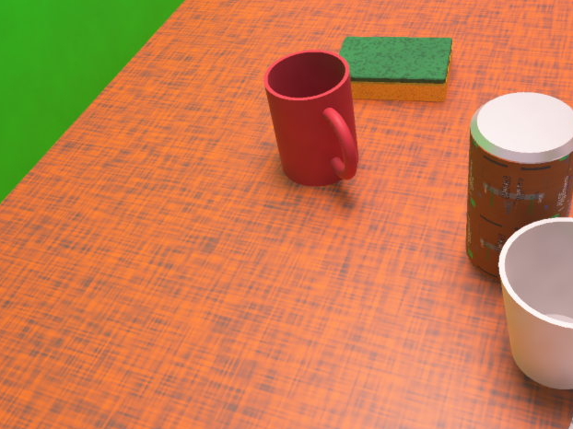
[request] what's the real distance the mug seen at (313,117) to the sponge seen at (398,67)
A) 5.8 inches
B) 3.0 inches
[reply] A
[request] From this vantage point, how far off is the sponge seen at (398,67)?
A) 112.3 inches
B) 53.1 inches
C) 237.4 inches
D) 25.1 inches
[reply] D
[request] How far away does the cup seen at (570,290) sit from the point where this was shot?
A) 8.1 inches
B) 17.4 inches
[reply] B
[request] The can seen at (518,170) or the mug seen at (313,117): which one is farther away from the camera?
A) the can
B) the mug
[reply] B
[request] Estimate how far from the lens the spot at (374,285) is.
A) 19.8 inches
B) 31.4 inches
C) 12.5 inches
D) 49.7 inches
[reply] A
